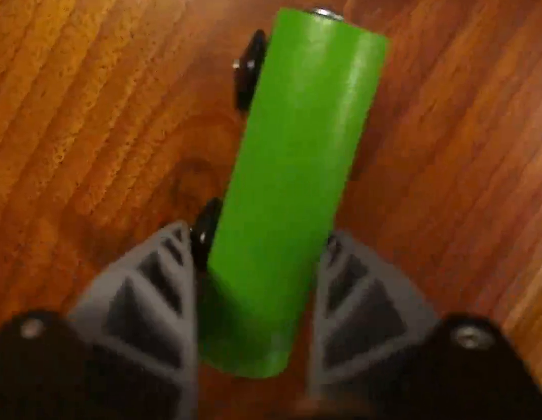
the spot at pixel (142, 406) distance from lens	7 centimeters.
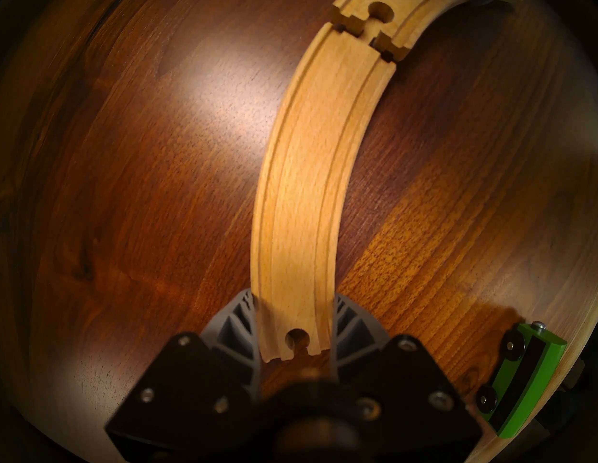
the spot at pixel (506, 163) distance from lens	11 centimeters.
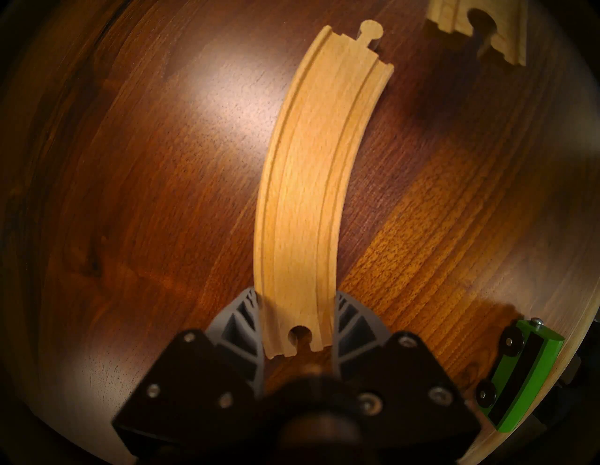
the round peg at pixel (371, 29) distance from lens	9 centimeters.
